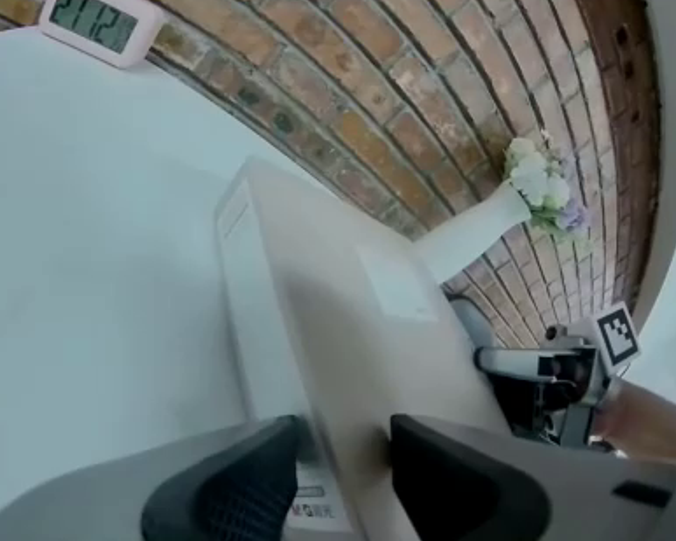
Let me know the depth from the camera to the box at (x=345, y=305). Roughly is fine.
13 cm.

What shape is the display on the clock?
Rectangular

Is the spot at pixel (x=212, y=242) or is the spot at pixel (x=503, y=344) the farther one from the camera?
The spot at pixel (x=503, y=344).

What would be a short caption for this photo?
Gripper reaching for a box on a table

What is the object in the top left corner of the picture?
A digital clock

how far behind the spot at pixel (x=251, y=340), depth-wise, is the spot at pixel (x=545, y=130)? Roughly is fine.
25 cm.

